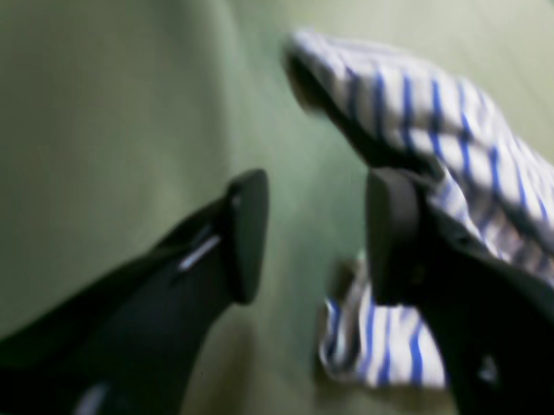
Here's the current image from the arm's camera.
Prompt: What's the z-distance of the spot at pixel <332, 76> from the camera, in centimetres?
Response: 20.7 centimetres

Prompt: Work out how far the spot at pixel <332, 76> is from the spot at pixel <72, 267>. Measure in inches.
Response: 6.9 inches

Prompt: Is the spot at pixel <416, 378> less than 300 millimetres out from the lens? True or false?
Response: True

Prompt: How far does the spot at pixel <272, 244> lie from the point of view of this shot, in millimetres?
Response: 176 millimetres

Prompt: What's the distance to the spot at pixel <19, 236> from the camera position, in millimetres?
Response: 143 millimetres

